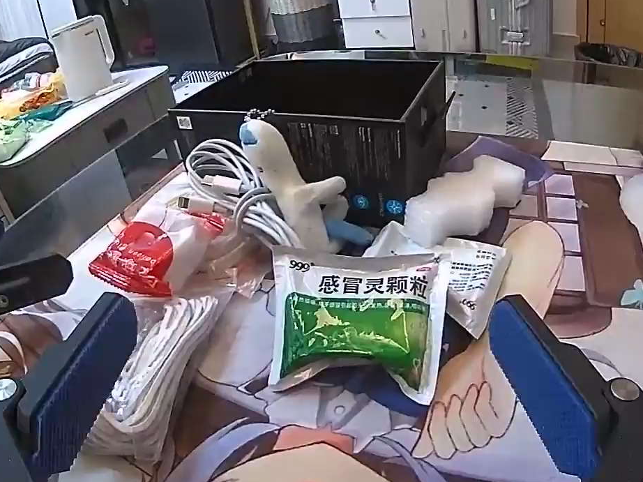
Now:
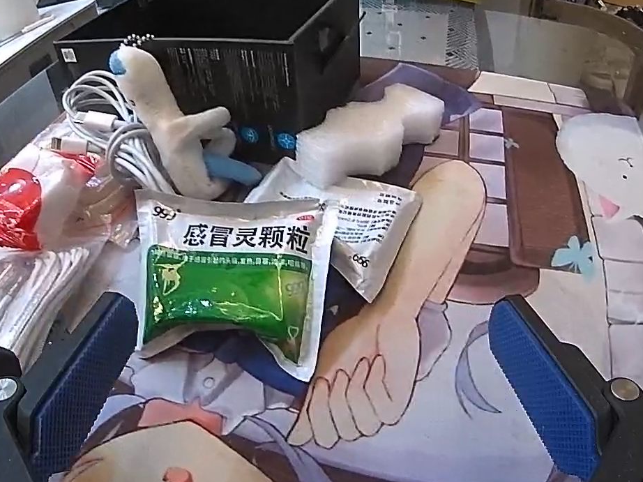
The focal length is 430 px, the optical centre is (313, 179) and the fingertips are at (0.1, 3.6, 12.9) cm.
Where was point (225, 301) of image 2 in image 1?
[358, 339]
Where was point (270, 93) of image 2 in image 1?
[383, 165]
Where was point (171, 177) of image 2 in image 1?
[295, 237]
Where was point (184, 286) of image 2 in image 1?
[321, 328]
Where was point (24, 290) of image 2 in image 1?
[157, 332]
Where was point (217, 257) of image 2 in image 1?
[351, 303]
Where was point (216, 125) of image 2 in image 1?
[334, 192]
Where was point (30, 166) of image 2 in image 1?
[157, 221]
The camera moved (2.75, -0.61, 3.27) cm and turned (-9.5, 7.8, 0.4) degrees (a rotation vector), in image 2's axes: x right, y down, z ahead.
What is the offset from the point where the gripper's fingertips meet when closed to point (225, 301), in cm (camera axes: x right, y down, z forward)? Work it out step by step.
Match in image 1: (358, 339)
Lens distortion: too large to triangulate
Estimated depth ≈ 14.8 cm
Right of the camera ≈ -3.2 cm
Down from the camera ≈ 4.4 cm
From the fingertips = (right, down, depth) − fingertips = (-3.2, 4.4, 14.8) − (0.1, 3.6, 12.9) = (-3.3, 0.8, 1.9) cm
Would closing now pinch that exact spot? no
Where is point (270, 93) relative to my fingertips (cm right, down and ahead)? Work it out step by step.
Match in image 1: (383, 165)
Lens distortion: small
Without the rotation = (383, 165) rotated by (9.5, -7.8, -0.4) degrees = (324, 93)
Shift in x = 324 − 270 = 54 px
Pixels from centre = 324 − 313 = 11 px
Depth = (focal length × move right − pixels from centre × move ahead) / shift = (430 × 2.75 − 11 × 3.27) / 54 = (1182.5 − 35.97) / 54 = 1146.53 / 54 = 21.2 cm
Right of the camera = (x − centre x) × depth / focal length = (270 − 313) × 21.2 / 430 = -2.1 cm
Down from the camera = (y − centre y) × depth / focal length = (93 − 179) × 21.2 / 430 = -4.2 cm
From the fingertips = (right, down, depth) − fingertips = (-2.1, -4.2, 21.2) − (0.1, 3.6, 12.9) = (-2.2, -7.8, 8.3) cm
Would closing now pinch that exact spot? no
